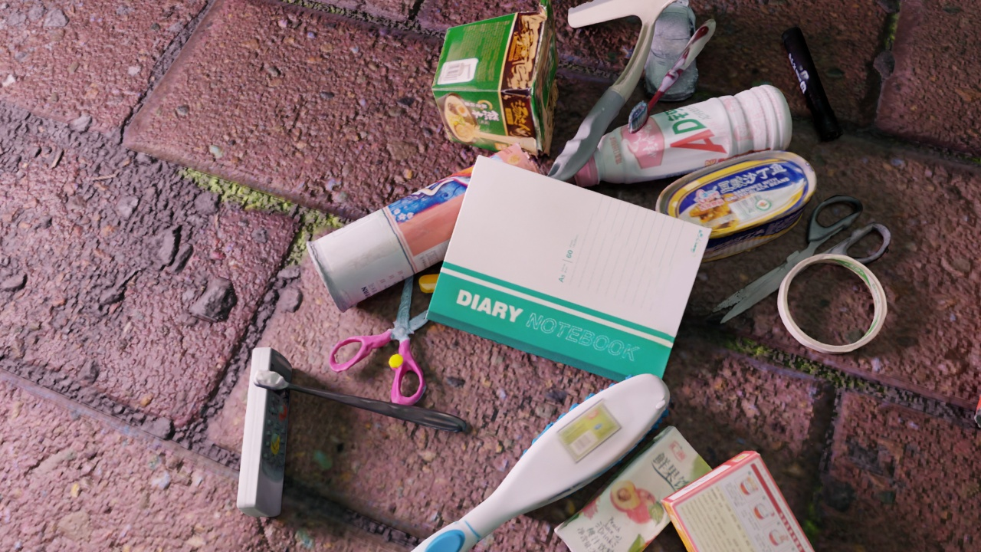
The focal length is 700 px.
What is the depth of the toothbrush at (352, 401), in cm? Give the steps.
Edge pixels: (254, 377), (468, 428)
Real size across the line of sight ≈ 18.3 cm
Size in the image = √((468 − 254)² + (428 − 377)²) = 220 px
Depth = focal length × real size ÷ size in the image = 700 × 18.3 ÷ 220 = 58.2 cm
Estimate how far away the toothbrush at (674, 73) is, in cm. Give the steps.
Edge pixels: (713, 19), (628, 131)
Real size across the line of sight ≈ 13.4 cm
Size in the image = √((713 − 628)² + (131 − 19)²) = 141 px
Depth = focal length × real size ÷ size in the image = 700 × 13.4 ÷ 141 = 66.5 cm
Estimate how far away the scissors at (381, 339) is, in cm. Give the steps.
Edge pixels: (412, 276), (412, 405)
Real size across the line of sight ≈ 11.7 cm
Size in the image = 405 − 276 = 129 px
Depth = focal length × real size ÷ size in the image = 700 × 11.7 ÷ 129 = 63.5 cm
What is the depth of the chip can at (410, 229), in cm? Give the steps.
Edge pixels: (321, 279), (540, 169)
Real size across the line of sight ≈ 22.4 cm
Size in the image = √((540 − 321)² + (279 − 169)²) = 245 px
Depth = focal length × real size ÷ size in the image = 700 × 22.4 ÷ 245 = 64.0 cm
